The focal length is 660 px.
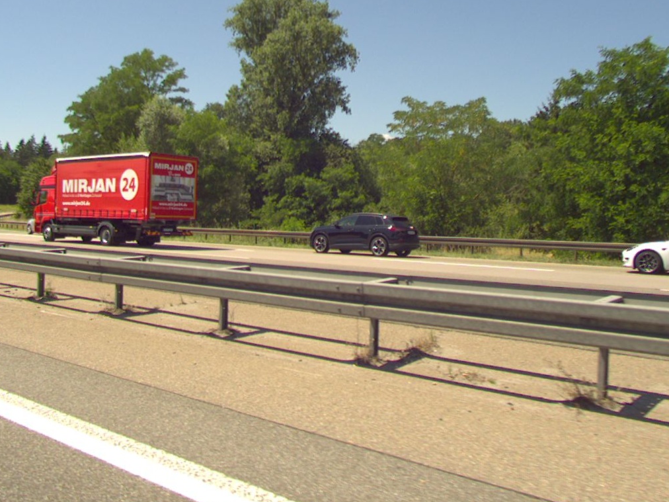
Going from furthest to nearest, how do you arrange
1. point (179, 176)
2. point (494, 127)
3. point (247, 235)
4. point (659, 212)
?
point (247, 235), point (494, 127), point (659, 212), point (179, 176)

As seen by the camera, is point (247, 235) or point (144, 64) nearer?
point (247, 235)

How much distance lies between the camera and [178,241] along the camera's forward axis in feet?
85.7

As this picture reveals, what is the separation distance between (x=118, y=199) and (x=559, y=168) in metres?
18.5

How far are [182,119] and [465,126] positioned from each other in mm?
23081

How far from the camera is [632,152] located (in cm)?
2581

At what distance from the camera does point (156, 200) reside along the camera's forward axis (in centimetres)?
2486

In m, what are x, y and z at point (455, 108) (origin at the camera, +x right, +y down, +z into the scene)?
(5.89, -6.80, 32.40)

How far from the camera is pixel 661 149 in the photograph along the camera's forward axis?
25.8 metres

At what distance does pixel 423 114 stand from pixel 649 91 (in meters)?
11.9

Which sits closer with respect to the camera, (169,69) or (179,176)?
(179,176)

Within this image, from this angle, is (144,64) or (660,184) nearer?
(660,184)

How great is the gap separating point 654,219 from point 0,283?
23.0 m

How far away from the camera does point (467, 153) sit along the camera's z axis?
104 feet

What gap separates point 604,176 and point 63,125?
5674 cm

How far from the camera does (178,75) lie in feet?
220

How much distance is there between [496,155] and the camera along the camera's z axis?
3270cm

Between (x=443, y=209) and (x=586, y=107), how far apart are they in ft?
27.3

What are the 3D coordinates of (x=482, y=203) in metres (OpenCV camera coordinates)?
(7.15, -2.30, 32.70)

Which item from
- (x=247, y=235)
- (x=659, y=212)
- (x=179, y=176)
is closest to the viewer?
(x=179, y=176)

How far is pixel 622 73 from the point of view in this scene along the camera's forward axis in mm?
27108

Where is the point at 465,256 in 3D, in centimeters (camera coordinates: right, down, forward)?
(517, 20, 2690)

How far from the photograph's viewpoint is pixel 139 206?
25.5m
